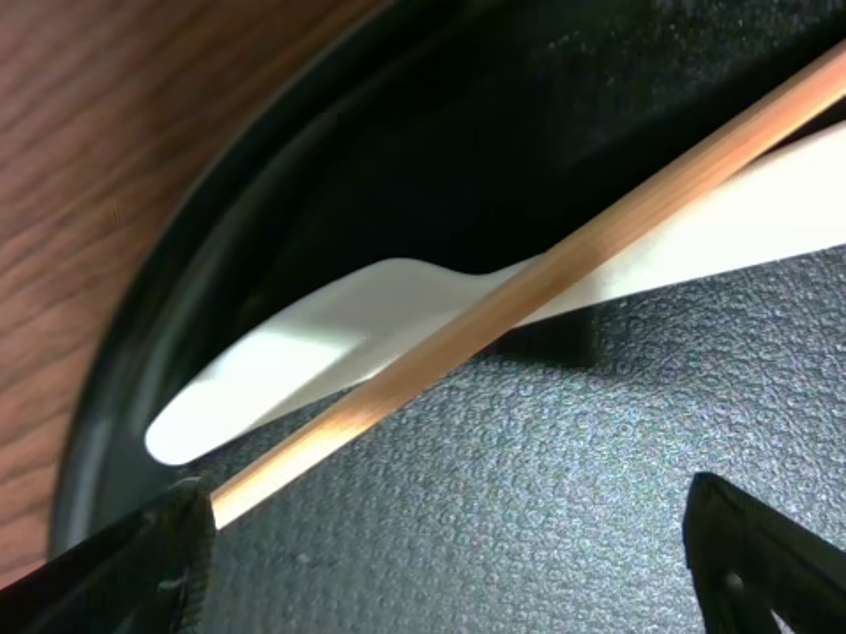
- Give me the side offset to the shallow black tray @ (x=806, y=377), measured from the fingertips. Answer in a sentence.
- Seen from the wrist camera, the shallow black tray @ (x=806, y=377) is offset from the fingertips by 7.5 cm to the right.
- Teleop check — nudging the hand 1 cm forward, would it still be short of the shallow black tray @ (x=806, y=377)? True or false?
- True.
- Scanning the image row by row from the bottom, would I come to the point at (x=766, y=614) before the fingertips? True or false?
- True.
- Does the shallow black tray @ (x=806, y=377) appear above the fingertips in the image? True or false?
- True.
